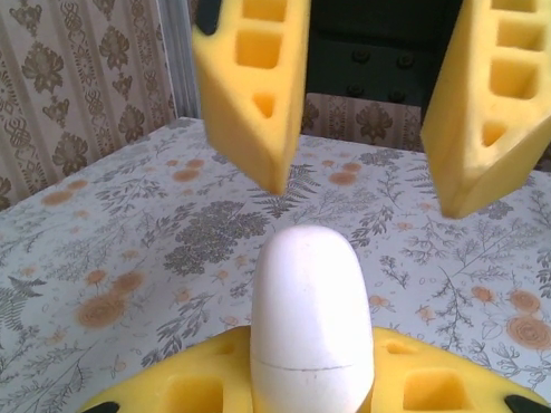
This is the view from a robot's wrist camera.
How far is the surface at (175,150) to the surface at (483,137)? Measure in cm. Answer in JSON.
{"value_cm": 70.7}
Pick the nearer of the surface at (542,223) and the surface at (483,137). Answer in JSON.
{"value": "surface at (483,137)"}
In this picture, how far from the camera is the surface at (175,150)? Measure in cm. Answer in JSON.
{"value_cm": 75.8}
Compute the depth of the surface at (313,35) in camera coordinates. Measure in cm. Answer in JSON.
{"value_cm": 14.9}
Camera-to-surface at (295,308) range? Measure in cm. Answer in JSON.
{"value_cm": 6.7}
